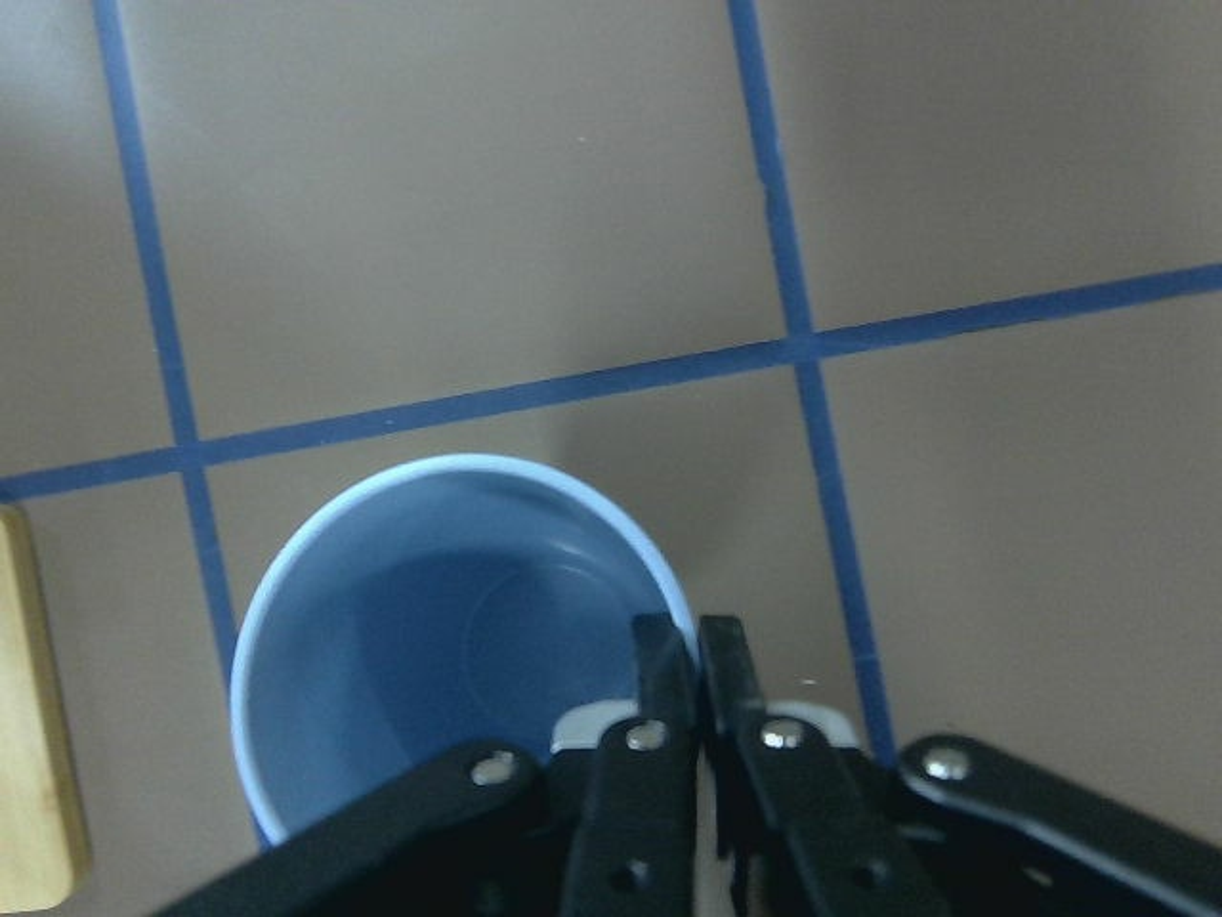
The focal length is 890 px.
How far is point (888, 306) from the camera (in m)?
0.33
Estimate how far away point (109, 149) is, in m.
0.34
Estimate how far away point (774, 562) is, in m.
0.33
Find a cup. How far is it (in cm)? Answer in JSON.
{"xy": [455, 602], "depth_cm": 23.0}
